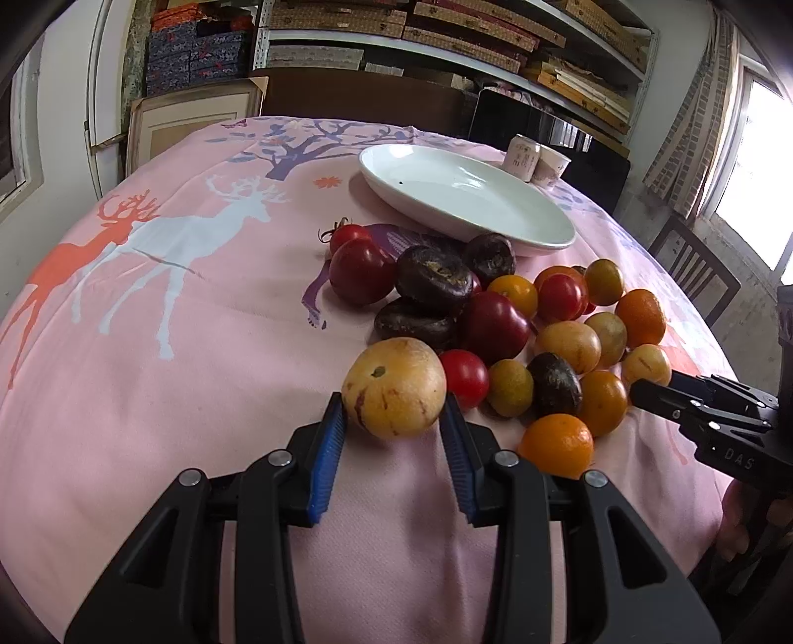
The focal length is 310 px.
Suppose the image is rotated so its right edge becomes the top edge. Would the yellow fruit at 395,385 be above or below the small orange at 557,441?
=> below
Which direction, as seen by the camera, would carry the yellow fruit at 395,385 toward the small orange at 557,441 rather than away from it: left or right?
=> right
